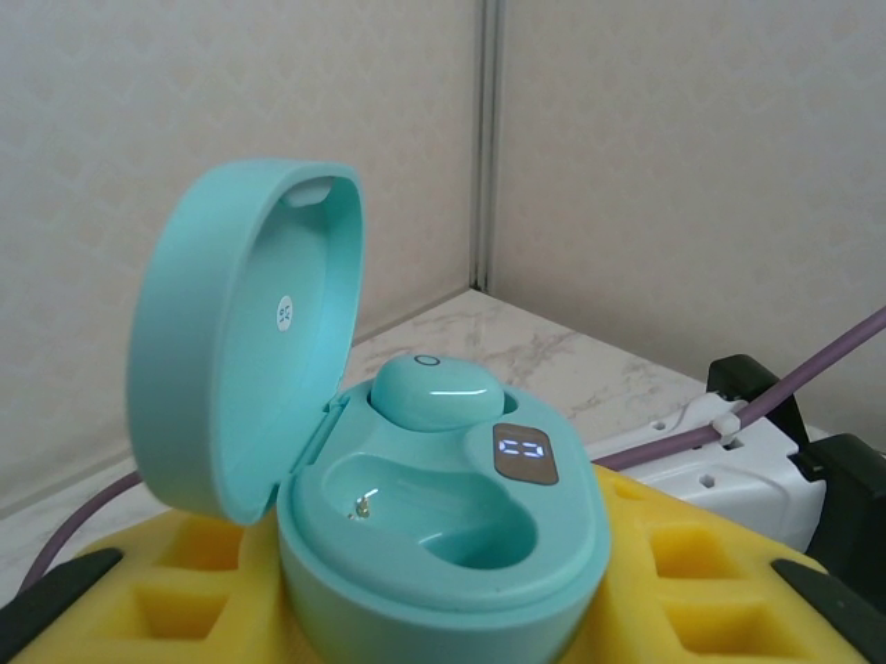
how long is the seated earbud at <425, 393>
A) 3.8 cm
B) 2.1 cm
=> B
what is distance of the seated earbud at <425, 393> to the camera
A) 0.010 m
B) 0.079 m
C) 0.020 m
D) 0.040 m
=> B
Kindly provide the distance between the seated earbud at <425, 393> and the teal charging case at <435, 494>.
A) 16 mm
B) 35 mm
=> A
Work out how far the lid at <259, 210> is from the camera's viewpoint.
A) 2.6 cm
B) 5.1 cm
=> B
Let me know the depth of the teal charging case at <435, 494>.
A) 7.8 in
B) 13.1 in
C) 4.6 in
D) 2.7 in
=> D
